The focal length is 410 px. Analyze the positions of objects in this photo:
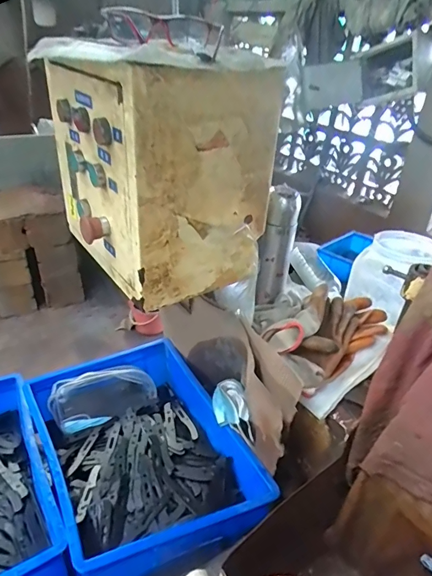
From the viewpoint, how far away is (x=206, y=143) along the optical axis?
0.481 metres

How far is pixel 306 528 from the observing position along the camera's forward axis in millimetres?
619

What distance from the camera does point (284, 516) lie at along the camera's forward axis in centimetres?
60.4

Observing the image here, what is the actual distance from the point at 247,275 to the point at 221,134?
22.1 cm

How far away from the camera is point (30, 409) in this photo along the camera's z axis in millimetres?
709

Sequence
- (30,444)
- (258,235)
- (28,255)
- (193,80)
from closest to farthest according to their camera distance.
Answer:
1. (193,80)
2. (258,235)
3. (30,444)
4. (28,255)

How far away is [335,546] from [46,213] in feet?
5.624

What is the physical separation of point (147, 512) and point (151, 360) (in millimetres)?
348

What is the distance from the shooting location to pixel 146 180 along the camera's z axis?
1.498ft

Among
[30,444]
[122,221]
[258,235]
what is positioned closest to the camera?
[122,221]

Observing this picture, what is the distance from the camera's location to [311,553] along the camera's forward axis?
62.5 cm

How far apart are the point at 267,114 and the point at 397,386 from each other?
0.389m

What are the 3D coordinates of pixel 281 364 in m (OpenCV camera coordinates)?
(0.098, 0.113, 0.611)

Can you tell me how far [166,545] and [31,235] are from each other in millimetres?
1688

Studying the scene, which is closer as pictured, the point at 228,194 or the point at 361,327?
the point at 228,194

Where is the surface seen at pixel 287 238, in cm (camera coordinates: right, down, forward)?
(12.0, -8.3, 69.1)

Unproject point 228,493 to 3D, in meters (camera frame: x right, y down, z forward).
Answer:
(0.021, 0.344, 0.690)

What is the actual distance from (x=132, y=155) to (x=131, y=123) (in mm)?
32

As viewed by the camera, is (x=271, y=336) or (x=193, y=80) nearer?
(x=193, y=80)

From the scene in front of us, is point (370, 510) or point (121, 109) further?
point (370, 510)

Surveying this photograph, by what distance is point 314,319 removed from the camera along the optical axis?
2.188 feet

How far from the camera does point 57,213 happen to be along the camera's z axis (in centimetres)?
190.2

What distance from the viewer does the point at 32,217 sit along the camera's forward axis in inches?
72.58
